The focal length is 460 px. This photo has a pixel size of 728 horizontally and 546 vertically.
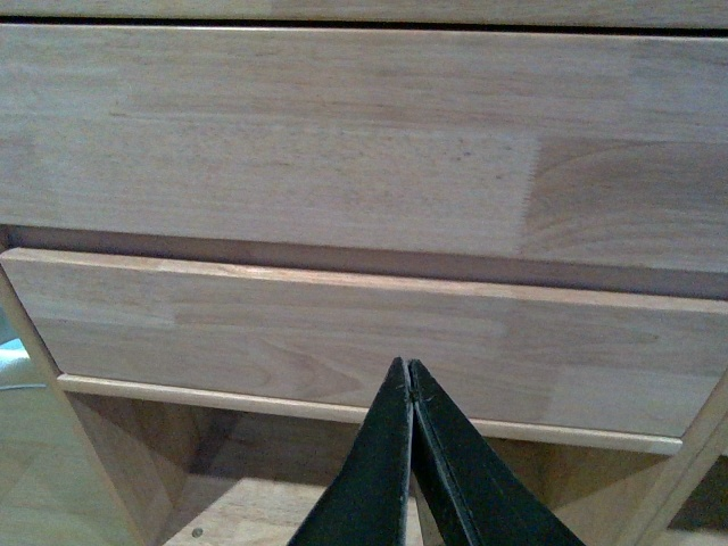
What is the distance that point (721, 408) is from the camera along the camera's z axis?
343mm

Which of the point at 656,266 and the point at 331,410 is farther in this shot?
the point at 331,410

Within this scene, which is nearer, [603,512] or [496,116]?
[496,116]

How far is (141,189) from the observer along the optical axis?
29.5 cm

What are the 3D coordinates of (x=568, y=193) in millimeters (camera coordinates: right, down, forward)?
(119, -50, 263)

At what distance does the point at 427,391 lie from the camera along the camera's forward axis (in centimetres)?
8.6

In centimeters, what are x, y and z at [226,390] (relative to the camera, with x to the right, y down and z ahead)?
(-12.1, 9.9, 40.1)

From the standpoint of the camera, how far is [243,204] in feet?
0.958

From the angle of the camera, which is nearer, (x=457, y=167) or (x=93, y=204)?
(x=457, y=167)

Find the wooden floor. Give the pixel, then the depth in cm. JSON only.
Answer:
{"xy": [250, 512], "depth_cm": 67.5}

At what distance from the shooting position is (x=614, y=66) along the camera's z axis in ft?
0.734

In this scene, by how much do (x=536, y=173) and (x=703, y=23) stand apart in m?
0.098

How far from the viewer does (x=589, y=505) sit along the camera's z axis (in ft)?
1.766

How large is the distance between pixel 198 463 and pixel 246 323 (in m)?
0.507

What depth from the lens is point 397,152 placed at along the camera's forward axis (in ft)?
0.856

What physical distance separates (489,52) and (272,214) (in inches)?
6.18

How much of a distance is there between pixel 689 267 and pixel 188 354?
1.218ft

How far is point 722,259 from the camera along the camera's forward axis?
0.276 metres
